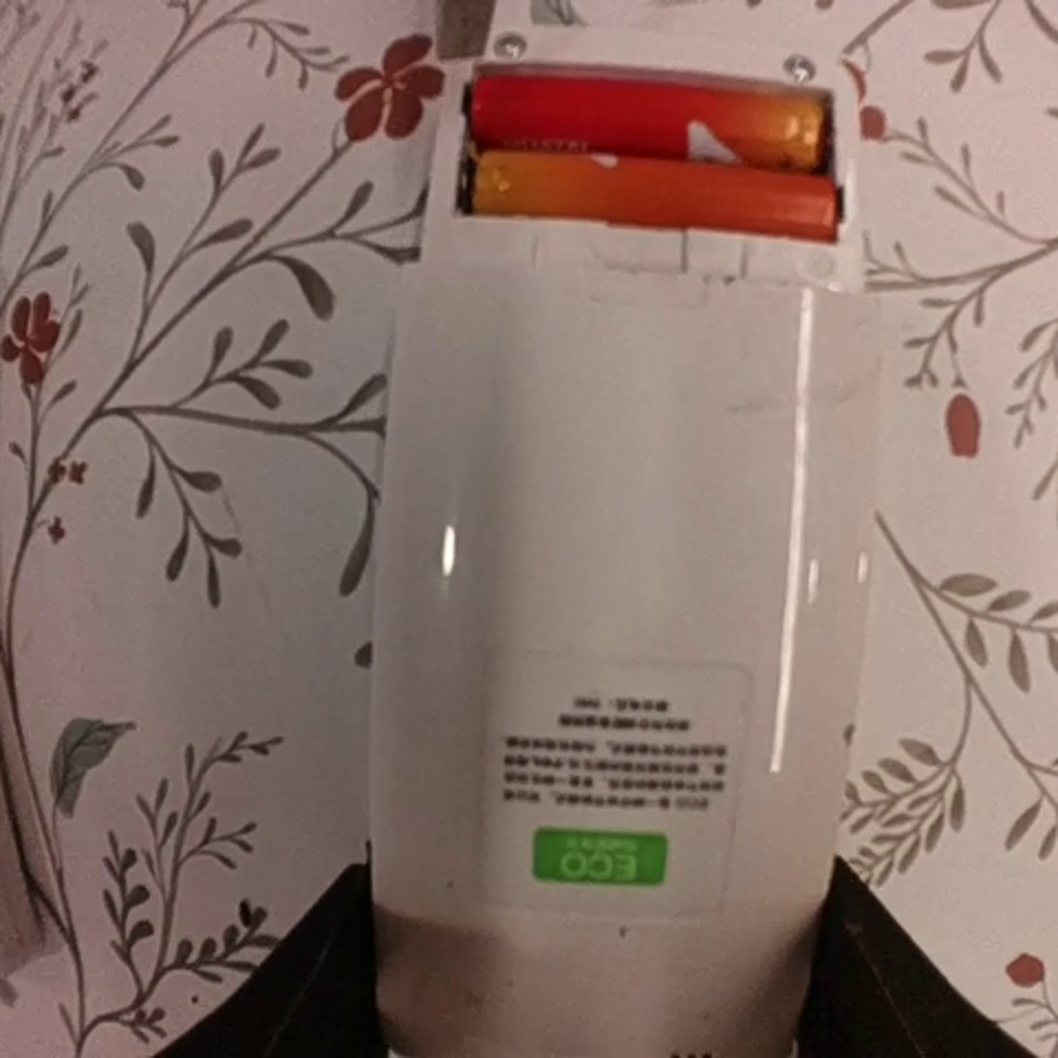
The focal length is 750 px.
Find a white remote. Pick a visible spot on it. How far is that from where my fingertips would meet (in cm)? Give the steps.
Where the fingertips would meet: at (591, 899), depth ≈ 9.4 cm
White remote: at (618, 662), depth ≈ 7.8 cm
Ahead = object depth − fingertip depth = 7.8 − 9.4 = -1.6 cm
Right of the fingertips ≈ 0.3 cm
Down from the fingertips ≈ -3.7 cm
Straight-line distance = √(ahead² + right² + down²) = √((-1.6)² + 0.3² + (-3.7)²) = 4.0 cm
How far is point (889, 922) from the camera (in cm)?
7.1
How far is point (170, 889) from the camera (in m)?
0.101
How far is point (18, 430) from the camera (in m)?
0.102
